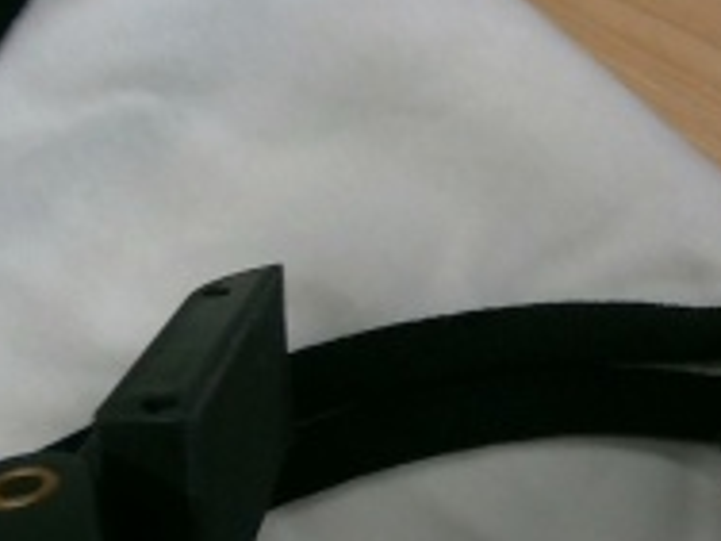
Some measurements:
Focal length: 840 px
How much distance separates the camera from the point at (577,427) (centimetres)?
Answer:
Depth: 11.2 cm.
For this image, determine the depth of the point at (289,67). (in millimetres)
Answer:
Around 141 mm.
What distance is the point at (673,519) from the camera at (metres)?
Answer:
About 0.107 m.
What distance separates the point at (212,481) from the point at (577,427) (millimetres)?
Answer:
Around 60 mm, point to point.
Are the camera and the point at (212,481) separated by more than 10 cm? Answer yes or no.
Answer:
No.
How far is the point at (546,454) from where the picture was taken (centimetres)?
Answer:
About 11.1 cm.
